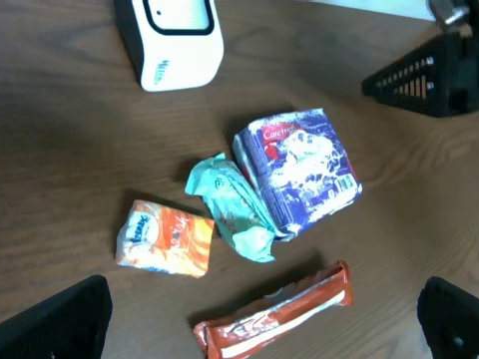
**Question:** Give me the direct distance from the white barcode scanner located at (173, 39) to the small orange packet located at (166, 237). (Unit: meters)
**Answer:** 0.186

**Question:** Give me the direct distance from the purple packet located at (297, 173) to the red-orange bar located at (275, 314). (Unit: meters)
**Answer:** 0.136

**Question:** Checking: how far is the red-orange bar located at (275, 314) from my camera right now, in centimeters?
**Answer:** 29.2

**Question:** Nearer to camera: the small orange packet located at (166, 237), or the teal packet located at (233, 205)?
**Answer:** small orange packet

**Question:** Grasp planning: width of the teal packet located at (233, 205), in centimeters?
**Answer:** 5.0

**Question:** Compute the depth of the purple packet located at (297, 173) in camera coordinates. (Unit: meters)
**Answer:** 0.329

